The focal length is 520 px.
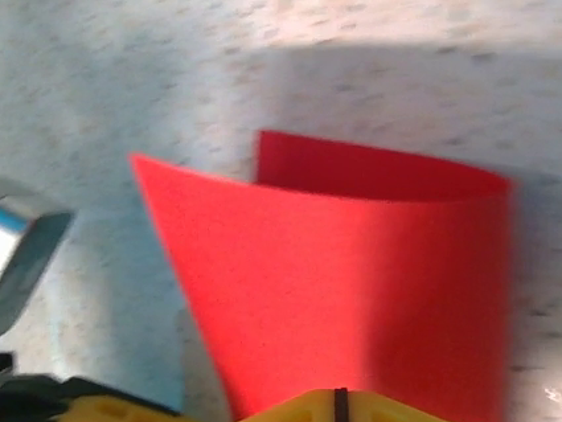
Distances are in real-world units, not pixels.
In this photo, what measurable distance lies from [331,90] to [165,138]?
0.249 ft

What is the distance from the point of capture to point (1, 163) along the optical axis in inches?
11.82

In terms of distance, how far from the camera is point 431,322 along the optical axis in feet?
0.33

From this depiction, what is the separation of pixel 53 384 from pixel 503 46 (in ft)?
0.54

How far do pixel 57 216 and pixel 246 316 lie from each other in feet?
0.21

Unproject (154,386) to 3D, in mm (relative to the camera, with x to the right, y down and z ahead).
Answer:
(-50, 69, 208)

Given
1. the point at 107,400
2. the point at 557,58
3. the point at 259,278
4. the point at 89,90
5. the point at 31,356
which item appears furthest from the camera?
the point at 31,356

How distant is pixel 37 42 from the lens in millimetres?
255

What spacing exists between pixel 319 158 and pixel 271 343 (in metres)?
0.05

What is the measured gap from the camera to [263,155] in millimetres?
154

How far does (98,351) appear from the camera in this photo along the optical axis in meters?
0.24

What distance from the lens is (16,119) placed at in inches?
11.04

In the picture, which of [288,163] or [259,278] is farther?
[288,163]

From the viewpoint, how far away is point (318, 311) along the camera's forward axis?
0.11 meters

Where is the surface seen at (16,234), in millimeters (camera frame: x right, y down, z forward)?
(-64, 6, 132)

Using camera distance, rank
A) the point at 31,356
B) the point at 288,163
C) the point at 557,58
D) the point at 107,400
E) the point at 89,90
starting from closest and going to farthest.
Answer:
the point at 557,58 → the point at 288,163 → the point at 107,400 → the point at 89,90 → the point at 31,356

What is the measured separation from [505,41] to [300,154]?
2.40 inches

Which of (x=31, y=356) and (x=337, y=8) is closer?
(x=337, y=8)

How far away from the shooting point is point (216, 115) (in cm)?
16.8

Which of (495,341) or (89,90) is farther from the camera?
(89,90)

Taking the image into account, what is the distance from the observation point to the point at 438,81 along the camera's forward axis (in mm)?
113

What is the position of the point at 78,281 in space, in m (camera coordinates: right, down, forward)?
(-0.092, 0.032, 0.246)

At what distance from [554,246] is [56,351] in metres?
0.25
